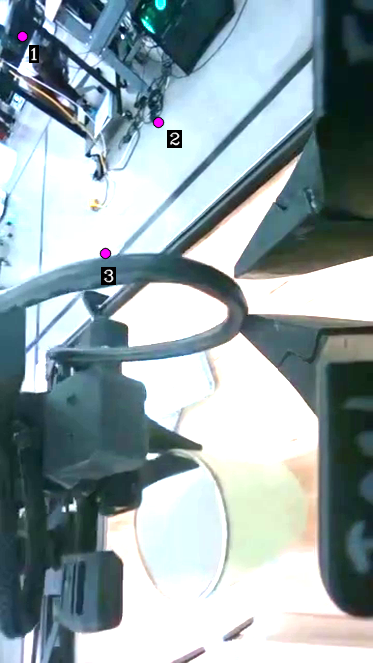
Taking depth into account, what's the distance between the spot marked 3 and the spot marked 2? 3.5 feet
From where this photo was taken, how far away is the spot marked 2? 8.2 feet
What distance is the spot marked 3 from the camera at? 8.7 feet
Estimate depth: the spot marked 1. 7.5 feet
